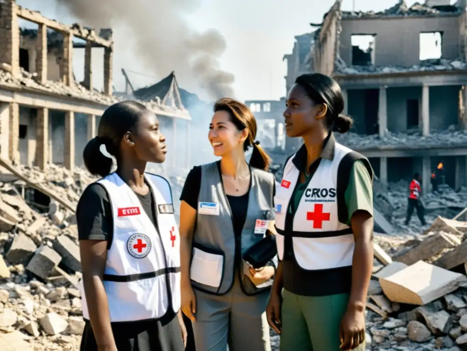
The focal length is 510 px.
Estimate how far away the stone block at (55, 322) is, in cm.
642.2
